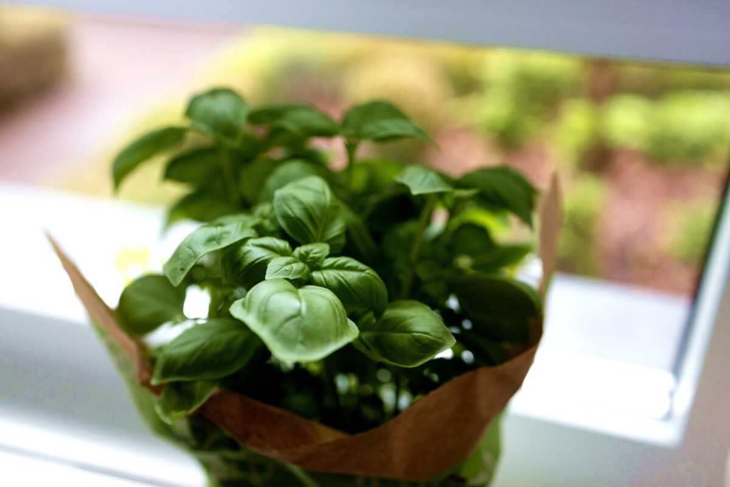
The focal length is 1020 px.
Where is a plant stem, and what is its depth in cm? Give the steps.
Position in the image: (417, 245)
Edges: (402, 299), (431, 195)
Size in the image = √((431 - 402)² + (299 - 195)²) = 108 px
Actual size ≈ 5.2 cm
Depth = focal length · actual size / size in the image = 1020 · 5.2 / 108 = 49.1 cm
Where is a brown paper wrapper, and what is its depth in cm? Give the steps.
Position in the image: (373, 446)
Edges: (147, 388), (516, 391)
Size in the image = √((516 - 147)² + (391 - 388)²) = 369 px
Actual size ≈ 16.7 cm
Depth = focal length · actual size / size in the image = 1020 · 16.7 / 369 = 46.2 cm
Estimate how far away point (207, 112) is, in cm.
48.8
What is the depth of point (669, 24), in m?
0.538
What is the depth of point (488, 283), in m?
0.473
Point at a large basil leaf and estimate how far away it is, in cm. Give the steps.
Position in the image: (295, 319)
Edges: (234, 302), (355, 337)
Size in the image = √((355 - 234)² + (337 - 302)²) = 126 px
Actual size ≈ 4.7 cm
Depth = focal length · actual size / size in the image = 1020 · 4.7 / 126 = 38.0 cm
